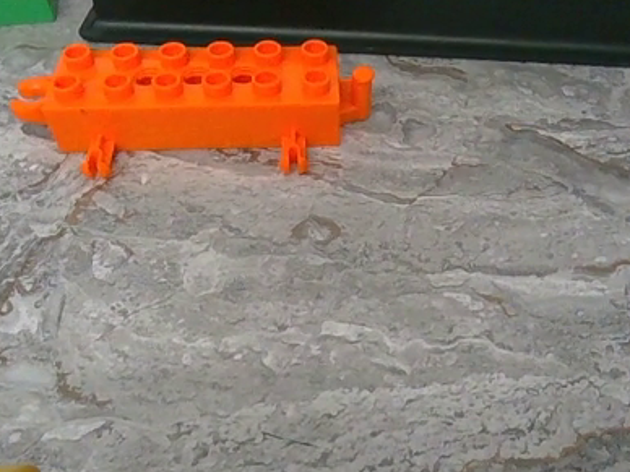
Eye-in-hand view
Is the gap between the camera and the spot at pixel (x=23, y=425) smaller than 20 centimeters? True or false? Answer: true
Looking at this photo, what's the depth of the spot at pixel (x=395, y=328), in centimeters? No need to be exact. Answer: roughly 17 centimeters
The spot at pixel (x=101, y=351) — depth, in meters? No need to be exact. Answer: roughly 0.17 meters
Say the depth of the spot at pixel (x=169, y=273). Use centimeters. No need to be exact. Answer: roughly 19 centimeters
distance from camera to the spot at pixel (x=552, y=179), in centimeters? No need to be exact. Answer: roughly 21 centimeters
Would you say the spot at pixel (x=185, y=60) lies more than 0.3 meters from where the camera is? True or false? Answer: false
